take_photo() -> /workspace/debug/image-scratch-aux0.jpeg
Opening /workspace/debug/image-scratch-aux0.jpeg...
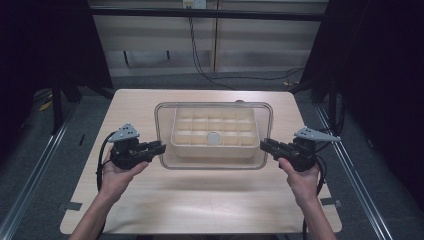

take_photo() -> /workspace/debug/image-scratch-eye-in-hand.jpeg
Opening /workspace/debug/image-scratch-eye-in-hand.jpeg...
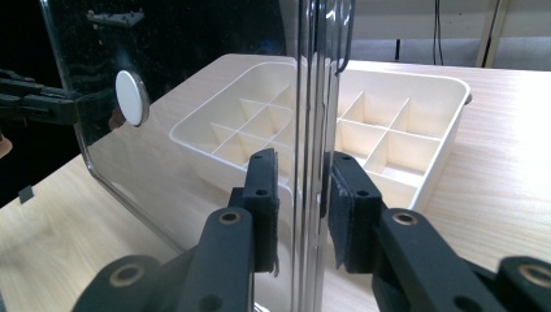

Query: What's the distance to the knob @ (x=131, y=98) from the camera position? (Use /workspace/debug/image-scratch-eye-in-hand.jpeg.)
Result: About 21.4 centimeters.
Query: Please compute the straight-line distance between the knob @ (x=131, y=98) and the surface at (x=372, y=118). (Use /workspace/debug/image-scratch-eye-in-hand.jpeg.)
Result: About 28.4 centimeters.
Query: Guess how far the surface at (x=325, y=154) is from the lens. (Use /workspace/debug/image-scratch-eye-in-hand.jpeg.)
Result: About 8.3 centimeters.
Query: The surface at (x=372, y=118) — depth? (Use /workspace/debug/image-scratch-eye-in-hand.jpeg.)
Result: About 37.1 centimeters.
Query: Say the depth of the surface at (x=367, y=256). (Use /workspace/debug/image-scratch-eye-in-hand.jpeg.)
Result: About 7.7 centimeters.
